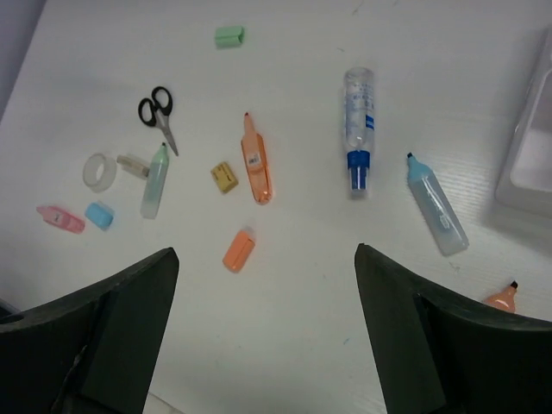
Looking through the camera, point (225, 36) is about 45 centimetres away.
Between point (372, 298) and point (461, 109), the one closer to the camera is point (372, 298).
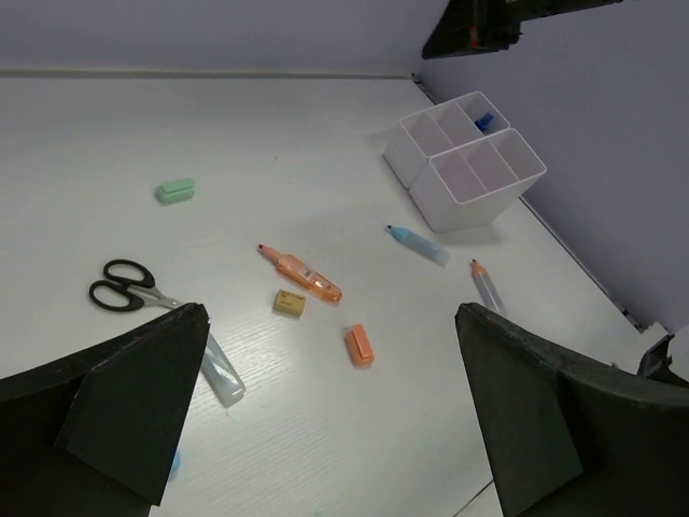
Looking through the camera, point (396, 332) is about 52 centimetres away.
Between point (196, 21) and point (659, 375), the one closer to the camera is point (659, 375).
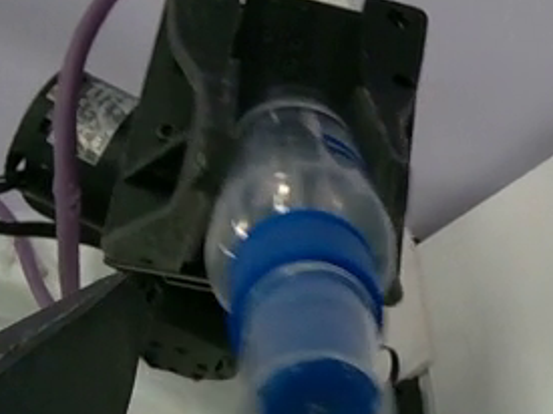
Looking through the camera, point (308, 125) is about 18 centimetres away.
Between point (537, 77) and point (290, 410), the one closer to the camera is point (290, 410).
